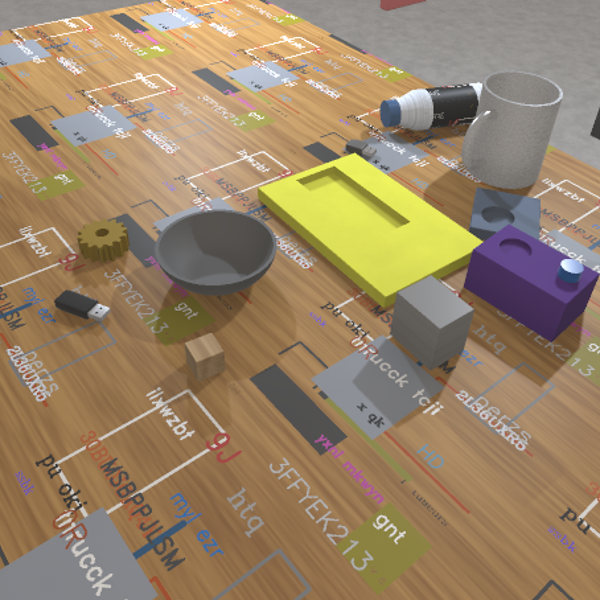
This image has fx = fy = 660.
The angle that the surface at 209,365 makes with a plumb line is 1 deg.
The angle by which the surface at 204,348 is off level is 0 deg.
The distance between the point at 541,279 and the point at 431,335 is 0.107 meters.
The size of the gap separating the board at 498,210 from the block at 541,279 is 0.027 meters.
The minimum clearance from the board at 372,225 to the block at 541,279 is 0.013 meters.
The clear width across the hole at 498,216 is 0.032 meters.
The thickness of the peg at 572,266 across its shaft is 0.017 meters.
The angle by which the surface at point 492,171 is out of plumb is 1 deg.
